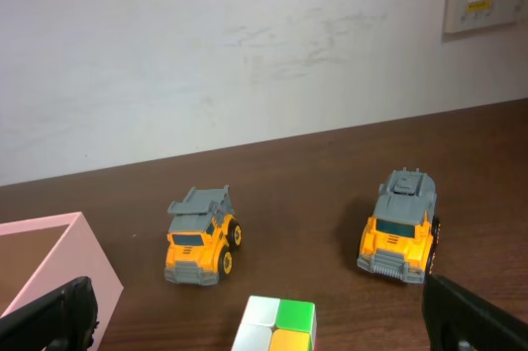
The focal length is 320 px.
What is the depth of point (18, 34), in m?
0.527
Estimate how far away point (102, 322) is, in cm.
30.2
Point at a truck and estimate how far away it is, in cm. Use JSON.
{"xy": [204, 231], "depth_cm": 30.7}
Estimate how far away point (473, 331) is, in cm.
7.3
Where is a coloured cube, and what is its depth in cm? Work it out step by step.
Position in the image: (278, 324)
Opposite edges: (240, 325), (315, 325)
Size in pixels = 315 - 240 = 75 px
True size ≈ 5.2 cm
Depth = focal length × true size / size in pixels = 320 × 5.2 / 75 = 22.2 cm
